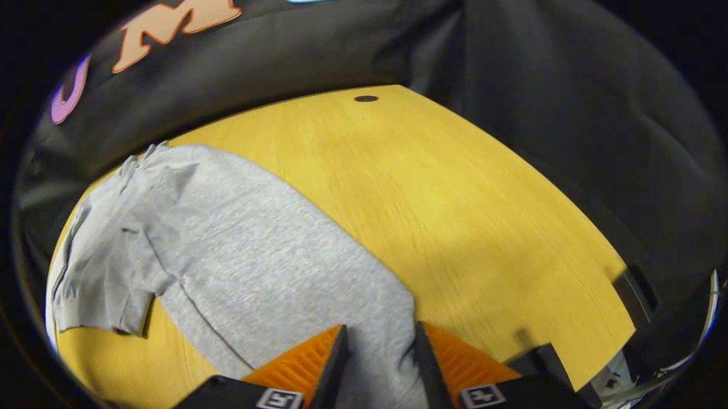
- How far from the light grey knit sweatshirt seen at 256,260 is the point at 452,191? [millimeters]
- 210 mm.
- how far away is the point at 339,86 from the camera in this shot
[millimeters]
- 637 mm.
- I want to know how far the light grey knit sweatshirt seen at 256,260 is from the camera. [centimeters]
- 18.7 cm.
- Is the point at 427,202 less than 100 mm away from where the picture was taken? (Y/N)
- N.
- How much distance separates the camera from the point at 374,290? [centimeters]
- 16.2 cm.
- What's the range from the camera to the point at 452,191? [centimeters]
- 24.9 cm.
